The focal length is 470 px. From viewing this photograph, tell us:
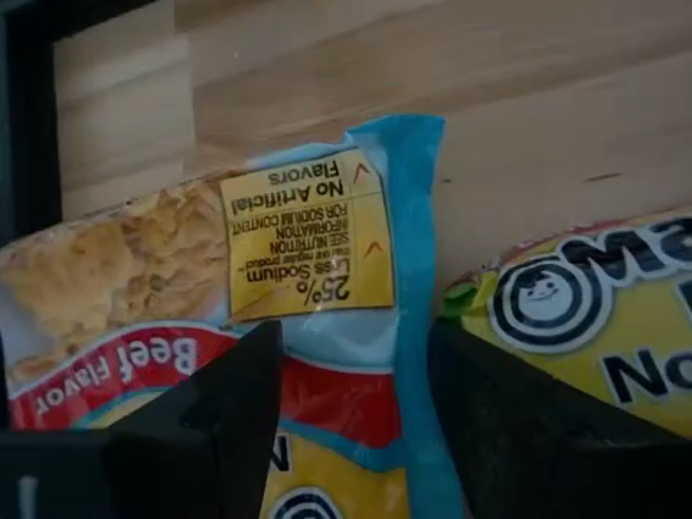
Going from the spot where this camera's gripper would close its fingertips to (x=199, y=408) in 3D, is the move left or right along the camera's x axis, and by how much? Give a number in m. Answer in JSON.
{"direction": "left", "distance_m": 0.024}

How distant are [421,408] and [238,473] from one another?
4.5cm

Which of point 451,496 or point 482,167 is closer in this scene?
point 451,496

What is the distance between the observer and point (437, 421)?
0.323ft

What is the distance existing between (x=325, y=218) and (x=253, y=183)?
1.9 cm

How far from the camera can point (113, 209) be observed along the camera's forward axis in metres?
0.12

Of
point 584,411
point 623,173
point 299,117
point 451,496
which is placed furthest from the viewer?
point 299,117

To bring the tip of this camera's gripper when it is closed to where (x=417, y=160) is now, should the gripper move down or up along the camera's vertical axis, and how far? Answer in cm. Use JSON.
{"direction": "up", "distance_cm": 4.2}

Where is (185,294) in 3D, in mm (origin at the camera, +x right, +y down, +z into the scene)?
(-38, 8, 109)

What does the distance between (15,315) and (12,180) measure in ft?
0.18

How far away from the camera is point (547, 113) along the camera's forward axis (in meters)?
0.12

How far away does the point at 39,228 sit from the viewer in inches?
6.03

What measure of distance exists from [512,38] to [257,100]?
0.07 meters

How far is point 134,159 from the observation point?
155mm

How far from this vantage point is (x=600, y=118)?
0.12 m

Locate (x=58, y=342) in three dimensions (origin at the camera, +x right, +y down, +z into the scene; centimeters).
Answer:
(-7.5, 2.2, 11.7)

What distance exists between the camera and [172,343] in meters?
0.11

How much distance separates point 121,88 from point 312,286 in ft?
0.37

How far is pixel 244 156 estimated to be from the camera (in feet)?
0.47

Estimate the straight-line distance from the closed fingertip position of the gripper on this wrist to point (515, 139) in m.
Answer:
0.07

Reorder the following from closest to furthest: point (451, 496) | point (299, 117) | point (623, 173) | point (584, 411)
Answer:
point (584, 411), point (451, 496), point (623, 173), point (299, 117)

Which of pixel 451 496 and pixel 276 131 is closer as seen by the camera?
pixel 451 496

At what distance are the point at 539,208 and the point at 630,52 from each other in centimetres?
4.3

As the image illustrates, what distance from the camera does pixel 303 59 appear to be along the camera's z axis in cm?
14.1

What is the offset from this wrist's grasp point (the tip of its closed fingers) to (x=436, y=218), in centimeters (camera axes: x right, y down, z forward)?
(2.0, -3.1, 1.7)

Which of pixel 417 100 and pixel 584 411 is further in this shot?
pixel 417 100

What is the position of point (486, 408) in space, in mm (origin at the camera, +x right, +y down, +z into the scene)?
(23, 25, 78)
